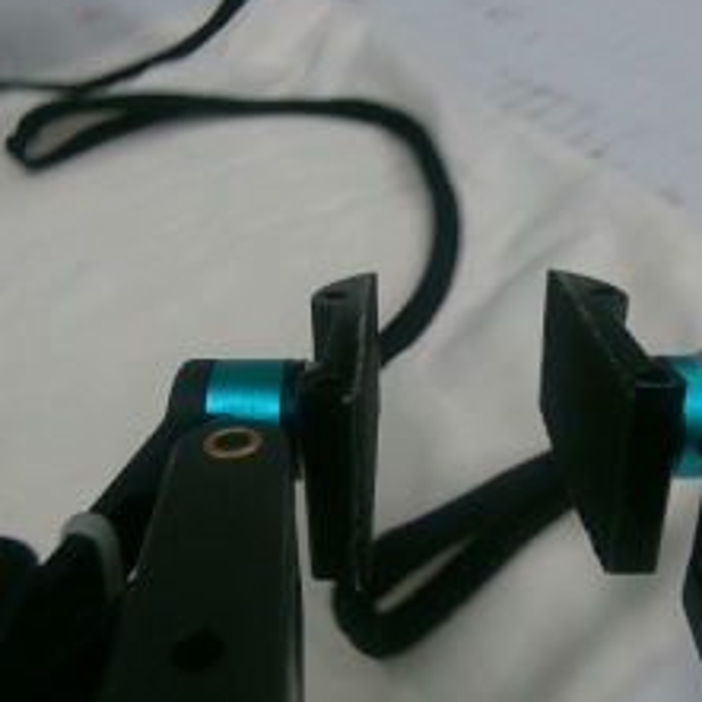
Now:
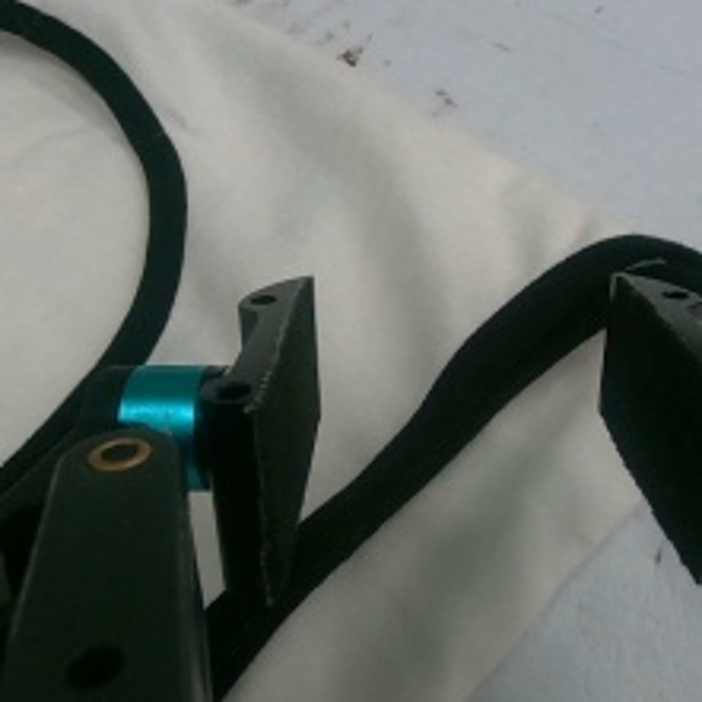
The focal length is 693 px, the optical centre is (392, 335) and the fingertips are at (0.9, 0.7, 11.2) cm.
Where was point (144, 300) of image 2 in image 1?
[396, 327]
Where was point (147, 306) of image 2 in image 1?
[396, 333]
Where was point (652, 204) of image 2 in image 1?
out of view
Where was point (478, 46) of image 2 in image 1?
out of view
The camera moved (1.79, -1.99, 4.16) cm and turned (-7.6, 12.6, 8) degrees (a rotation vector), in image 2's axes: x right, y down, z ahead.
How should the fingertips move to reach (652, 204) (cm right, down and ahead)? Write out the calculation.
Same point in image 1: out of view, so can't triangulate
Estimated depth ≈ 17.1 cm
Right of the camera = (x − centre x) × depth ÷ focal length = (652 − 392) × 17.1 ÷ 693 = 6.4 cm
Down from the camera = (y − centre y) × depth ÷ focal length = (204 − 335) × 17.1 ÷ 693 = -3.2 cm
Offset = (right, down, depth) − fingertips = (6.4, -3.2, 17.1) − (0.9, 0.7, 11.2) = (5.5, -3.9, 5.9) cm
Would closing now pinch that exact spot? no
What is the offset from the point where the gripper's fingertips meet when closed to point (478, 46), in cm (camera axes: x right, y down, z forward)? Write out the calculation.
Same point in image 1: out of view, so can't triangulate
Estimated depth ≈ 20.5 cm
Right of the camera = (x − centre x) × depth ÷ focal length = (478 − 392) × 20.5 ÷ 693 = 2.5 cm
Down from the camera = (y − centre y) × depth ÷ focal length = (46 − 335) × 20.5 ÷ 693 = -8.5 cm
Offset = (right, down, depth) − fingertips = (2.5, -8.5, 20.5) − (0.9, 0.7, 11.2) = (1.6, -9.2, 9.3) cm
Would closing now pinch that exact spot? no
